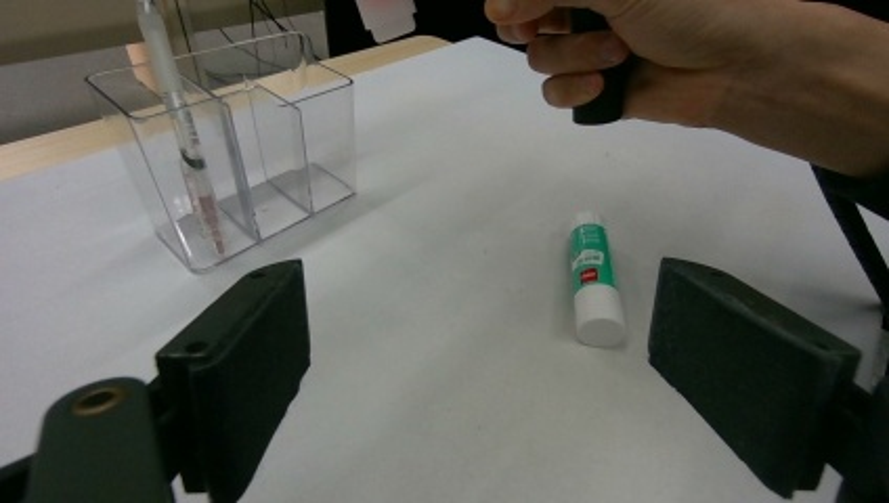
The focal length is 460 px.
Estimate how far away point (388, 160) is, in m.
0.385
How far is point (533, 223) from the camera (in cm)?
33.7
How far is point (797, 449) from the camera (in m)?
0.066
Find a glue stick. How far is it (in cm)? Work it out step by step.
Pixel: (596, 307)
Endpoints: (574, 281), (613, 278)
Apparent size = √((613 - 574)² + (281 - 278)²) = 39 px
Physical size ≈ 2.2 cm
Depth = focal length · physical size / apparent size = 460 · 2.2 / 39 = 25.9 cm
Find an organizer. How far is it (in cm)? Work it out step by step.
Pixel: (261, 114)
Endpoints: (133, 179), (350, 79)
Apparent size = √((350 - 133)² + (179 - 79)²) = 239 px
Physical size ≈ 13.8 cm
Depth = focal length · physical size / apparent size = 460 · 13.8 / 239 = 26.6 cm
